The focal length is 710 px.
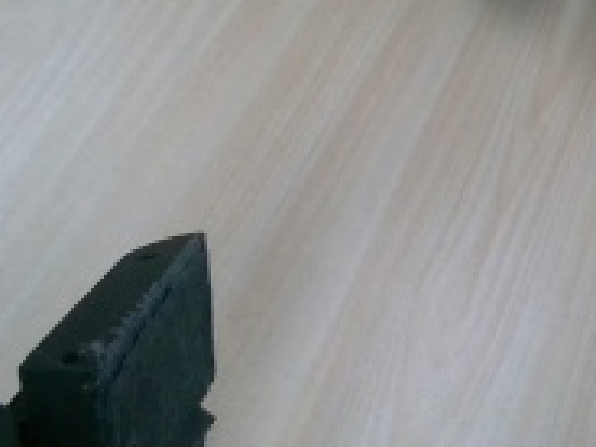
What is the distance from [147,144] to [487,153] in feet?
0.416

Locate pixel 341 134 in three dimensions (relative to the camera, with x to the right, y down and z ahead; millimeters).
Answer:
(16, -32, 252)

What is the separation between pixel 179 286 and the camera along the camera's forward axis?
0.299ft

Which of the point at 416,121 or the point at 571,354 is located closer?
the point at 571,354

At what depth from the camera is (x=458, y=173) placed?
0.260 metres

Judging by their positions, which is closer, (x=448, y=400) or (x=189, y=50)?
(x=448, y=400)

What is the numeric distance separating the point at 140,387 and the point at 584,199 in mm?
238

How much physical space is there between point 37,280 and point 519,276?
0.520ft

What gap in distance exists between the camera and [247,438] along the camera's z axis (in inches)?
7.84

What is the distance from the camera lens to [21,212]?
0.685 ft

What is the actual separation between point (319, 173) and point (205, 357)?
14.8 centimetres

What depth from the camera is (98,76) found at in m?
0.234

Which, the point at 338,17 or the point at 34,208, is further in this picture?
the point at 338,17

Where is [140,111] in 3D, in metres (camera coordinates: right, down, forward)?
(-0.049, -0.036, 0.233)

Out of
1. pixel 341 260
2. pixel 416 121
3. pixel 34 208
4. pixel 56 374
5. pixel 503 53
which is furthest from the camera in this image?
pixel 503 53

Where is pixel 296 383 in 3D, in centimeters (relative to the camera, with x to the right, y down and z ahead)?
(0.0, 4.8, 21.0)

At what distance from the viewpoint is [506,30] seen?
0.301 m

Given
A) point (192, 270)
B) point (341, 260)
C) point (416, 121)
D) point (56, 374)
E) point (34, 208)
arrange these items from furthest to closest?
point (416, 121)
point (341, 260)
point (34, 208)
point (192, 270)
point (56, 374)

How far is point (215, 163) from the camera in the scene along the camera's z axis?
23.3 centimetres

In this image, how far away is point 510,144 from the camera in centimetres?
27.4

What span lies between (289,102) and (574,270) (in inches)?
4.87

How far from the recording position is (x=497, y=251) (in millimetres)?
250

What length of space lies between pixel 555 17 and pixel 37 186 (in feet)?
0.769
